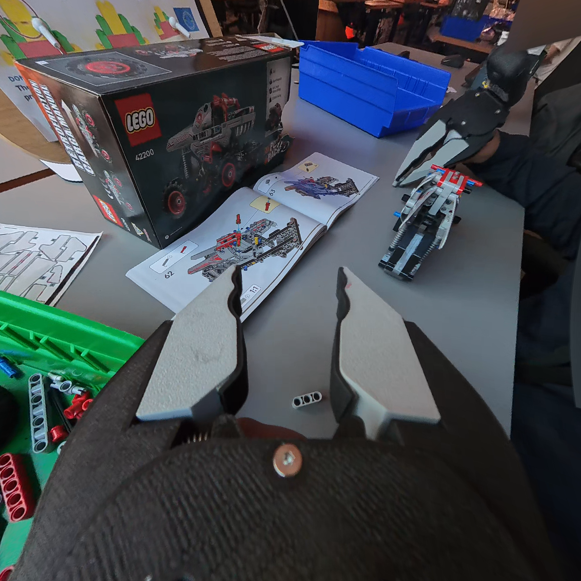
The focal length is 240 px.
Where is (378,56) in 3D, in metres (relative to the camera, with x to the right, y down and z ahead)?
(0.224, -0.595, 0.619)

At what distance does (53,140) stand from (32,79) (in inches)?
2.62

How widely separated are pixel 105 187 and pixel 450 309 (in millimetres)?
375

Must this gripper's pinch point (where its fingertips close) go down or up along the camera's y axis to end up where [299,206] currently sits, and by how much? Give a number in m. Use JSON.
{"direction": "up", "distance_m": 0.099}

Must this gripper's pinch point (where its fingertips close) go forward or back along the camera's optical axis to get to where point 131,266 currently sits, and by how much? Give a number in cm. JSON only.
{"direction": "forward", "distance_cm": 10.1}

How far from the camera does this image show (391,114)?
479 mm

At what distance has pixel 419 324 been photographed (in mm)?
252

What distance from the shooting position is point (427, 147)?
387 mm

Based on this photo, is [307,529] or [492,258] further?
[492,258]

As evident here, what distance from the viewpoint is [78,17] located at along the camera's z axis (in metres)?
0.243

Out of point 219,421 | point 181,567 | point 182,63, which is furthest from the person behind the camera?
point 182,63

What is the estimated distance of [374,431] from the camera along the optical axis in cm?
6.6

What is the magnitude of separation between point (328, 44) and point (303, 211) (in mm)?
562

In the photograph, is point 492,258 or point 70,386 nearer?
point 70,386

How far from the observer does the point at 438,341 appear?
0.794 feet

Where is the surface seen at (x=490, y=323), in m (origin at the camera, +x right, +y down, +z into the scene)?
(0.216, 0.035, 0.263)

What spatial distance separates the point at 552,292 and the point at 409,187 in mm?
247

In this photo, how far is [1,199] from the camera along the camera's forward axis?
0.947 ft

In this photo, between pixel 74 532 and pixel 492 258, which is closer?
pixel 74 532

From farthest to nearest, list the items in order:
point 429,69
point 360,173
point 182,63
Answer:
1. point 429,69
2. point 360,173
3. point 182,63

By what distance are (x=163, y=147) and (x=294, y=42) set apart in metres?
0.264

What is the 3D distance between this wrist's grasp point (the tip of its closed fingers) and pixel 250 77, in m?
0.247

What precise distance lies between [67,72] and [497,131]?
545 mm

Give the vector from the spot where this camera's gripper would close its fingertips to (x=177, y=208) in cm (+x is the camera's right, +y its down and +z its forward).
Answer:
(-12.0, -7.2, 10.7)

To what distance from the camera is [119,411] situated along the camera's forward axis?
62 mm

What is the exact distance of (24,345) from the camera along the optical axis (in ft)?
0.469

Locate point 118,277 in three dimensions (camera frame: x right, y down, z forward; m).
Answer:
(-0.172, -0.013, 0.243)
